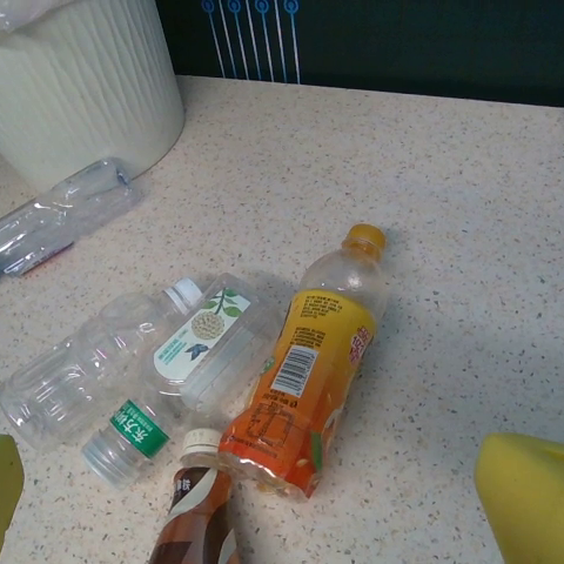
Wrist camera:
<question>Pushing it toward the image centre, which direction does the green-label bottle located at (139, 428) go: left or right?</question>
<answer>right</answer>
<question>To move the view from the orange bottle located at (315, 370) over to the leaf-label bottle located at (209, 341), should the frame pan left or right?</question>
<answer>left</answer>
<question>Could the gripper sweep through the whole right half of the photo and hit the brown bottle located at (197, 517)?</question>
<answer>no</answer>
<question>After releasing the orange bottle located at (315, 370), which way in the camera image should the wrist move to get to the leaf-label bottle located at (209, 341), right or left?</question>
<answer>left</answer>
<question>Sweeping upward from the bottom border of the picture, would the brown bottle located at (197, 517) be reached after the orange bottle located at (315, 370)?</question>
<answer>no</answer>
